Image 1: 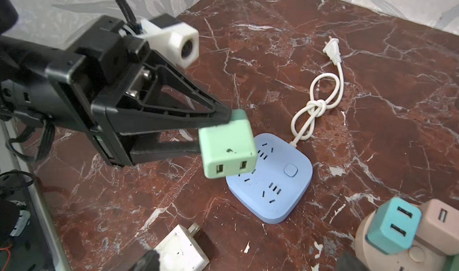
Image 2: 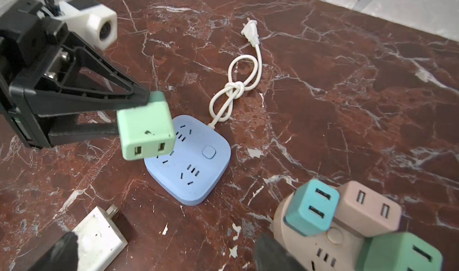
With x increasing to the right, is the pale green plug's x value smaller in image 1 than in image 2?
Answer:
no
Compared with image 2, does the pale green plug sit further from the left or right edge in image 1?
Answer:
left
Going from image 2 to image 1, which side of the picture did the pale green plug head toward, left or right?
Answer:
right
